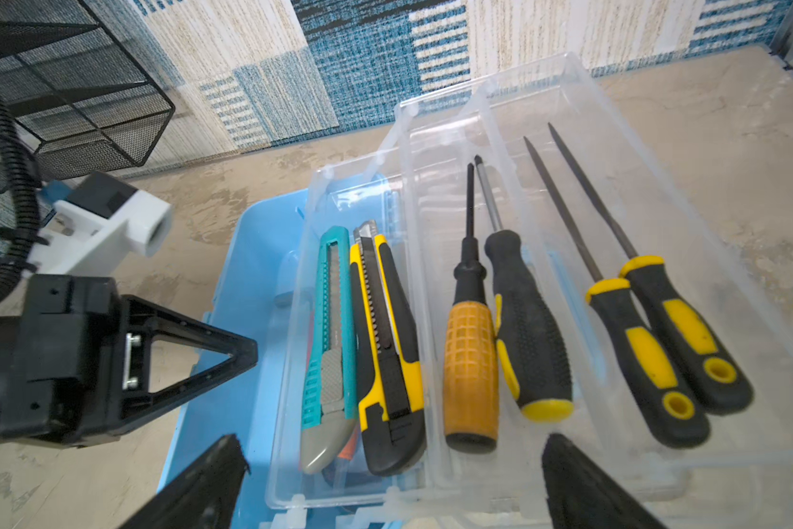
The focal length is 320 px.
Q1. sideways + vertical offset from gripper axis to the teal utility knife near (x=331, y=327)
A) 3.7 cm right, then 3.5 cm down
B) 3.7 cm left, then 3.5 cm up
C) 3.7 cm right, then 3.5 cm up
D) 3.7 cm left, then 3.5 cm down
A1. D)

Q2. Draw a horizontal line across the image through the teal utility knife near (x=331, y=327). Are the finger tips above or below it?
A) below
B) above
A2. A)

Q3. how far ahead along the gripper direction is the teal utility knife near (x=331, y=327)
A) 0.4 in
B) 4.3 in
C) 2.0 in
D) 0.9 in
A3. B)

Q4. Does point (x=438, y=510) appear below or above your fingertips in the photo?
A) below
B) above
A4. A)

